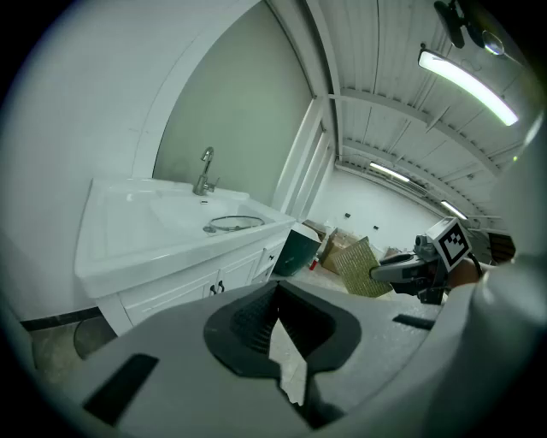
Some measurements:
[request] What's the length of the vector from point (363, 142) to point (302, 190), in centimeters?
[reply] 214.1 cm
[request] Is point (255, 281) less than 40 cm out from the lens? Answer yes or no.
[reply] No
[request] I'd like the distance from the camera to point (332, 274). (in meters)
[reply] 2.235 m
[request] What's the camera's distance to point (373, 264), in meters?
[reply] 0.202 m
